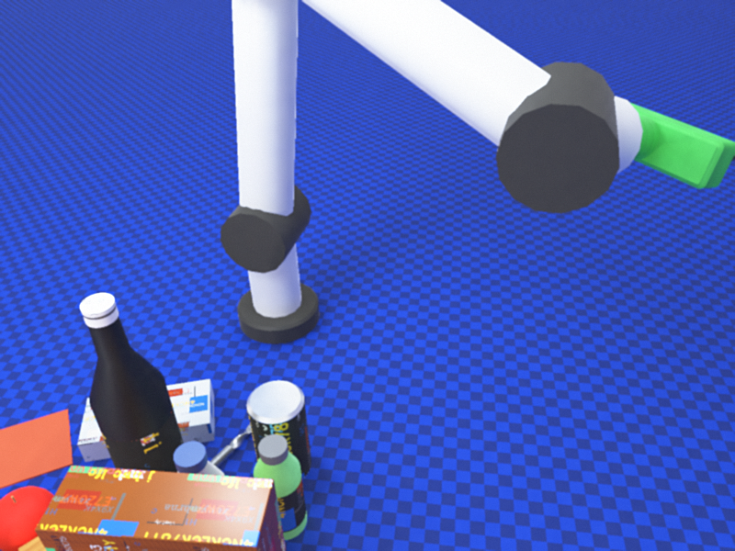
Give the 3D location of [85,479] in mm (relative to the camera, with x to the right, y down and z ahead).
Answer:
(-228, 166, 514)

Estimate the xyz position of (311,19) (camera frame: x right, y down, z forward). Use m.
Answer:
(-0.225, -1.034, 2.563)

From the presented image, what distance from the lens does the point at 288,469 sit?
2.189ft

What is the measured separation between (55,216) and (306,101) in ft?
2.586

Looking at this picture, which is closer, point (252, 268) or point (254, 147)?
point (254, 147)

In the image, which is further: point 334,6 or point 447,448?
point 447,448

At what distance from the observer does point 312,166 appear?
1485mm

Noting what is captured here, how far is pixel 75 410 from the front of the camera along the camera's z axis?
88.4 cm

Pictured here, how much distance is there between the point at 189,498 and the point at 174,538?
35 millimetres

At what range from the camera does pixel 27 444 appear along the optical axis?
834 mm

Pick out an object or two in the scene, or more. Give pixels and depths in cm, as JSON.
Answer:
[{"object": "can", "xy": [281, 419], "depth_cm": 70.6}]

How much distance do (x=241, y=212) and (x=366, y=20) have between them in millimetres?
347

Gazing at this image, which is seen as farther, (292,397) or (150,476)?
(292,397)

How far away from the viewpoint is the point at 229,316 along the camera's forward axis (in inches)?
41.11

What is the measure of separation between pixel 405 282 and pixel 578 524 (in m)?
0.502

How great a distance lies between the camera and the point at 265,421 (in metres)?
0.705

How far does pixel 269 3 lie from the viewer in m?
0.707

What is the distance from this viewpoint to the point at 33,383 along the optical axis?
0.929m
